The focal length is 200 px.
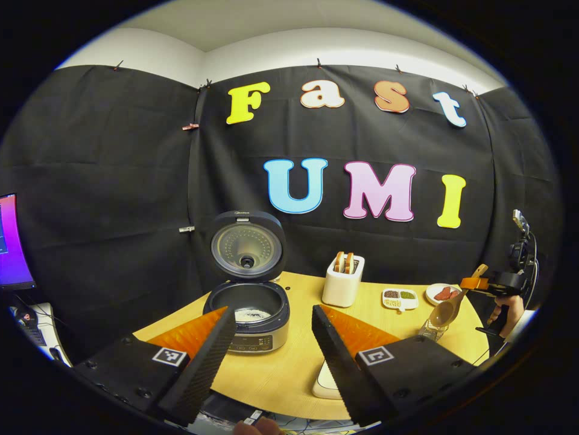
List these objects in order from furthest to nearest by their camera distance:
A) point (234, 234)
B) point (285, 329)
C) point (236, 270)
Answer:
point (236, 270)
point (234, 234)
point (285, 329)

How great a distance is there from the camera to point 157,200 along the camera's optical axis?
876mm

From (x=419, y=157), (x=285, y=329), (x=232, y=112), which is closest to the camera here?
(x=285, y=329)

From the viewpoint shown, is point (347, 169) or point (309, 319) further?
point (347, 169)

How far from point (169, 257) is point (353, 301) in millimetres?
1003

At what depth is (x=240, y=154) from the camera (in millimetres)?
1038

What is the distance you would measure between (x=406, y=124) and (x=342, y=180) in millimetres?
497

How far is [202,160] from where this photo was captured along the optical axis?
1.095 metres

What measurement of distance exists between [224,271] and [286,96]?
3.443 feet

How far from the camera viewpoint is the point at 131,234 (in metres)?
0.725

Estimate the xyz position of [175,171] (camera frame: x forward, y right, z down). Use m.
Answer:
(0.988, -0.678, -0.318)

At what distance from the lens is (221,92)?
39.18 inches

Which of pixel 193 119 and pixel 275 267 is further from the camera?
pixel 193 119

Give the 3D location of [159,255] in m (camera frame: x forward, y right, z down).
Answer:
(0.882, -0.721, 0.238)

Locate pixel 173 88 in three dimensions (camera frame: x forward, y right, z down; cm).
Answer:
(82.4, -73.6, -98.4)

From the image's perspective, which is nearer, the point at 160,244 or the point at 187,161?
the point at 160,244

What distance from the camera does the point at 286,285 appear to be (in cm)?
85.9

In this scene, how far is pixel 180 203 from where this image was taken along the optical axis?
1.032 meters

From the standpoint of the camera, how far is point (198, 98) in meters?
1.043

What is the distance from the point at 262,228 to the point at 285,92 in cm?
93.7

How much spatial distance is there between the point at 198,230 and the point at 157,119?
0.843 m

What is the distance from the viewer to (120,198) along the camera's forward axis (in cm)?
66.0

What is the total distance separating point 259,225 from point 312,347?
43.4 centimetres
